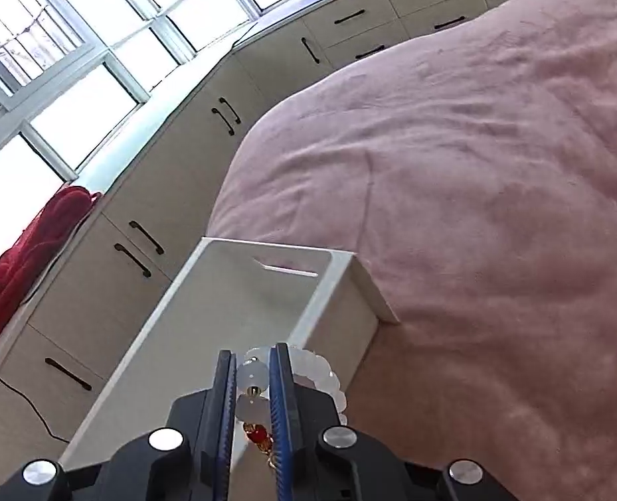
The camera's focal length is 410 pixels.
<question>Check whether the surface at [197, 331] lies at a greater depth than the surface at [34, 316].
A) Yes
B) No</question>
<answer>B)</answer>
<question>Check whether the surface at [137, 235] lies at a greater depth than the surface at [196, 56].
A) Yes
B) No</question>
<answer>B)</answer>
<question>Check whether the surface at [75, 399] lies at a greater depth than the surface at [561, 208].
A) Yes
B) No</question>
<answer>A)</answer>
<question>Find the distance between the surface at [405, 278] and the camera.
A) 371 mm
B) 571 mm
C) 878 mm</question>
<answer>A)</answer>
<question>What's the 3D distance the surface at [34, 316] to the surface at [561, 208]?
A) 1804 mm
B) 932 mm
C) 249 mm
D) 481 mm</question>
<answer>B)</answer>
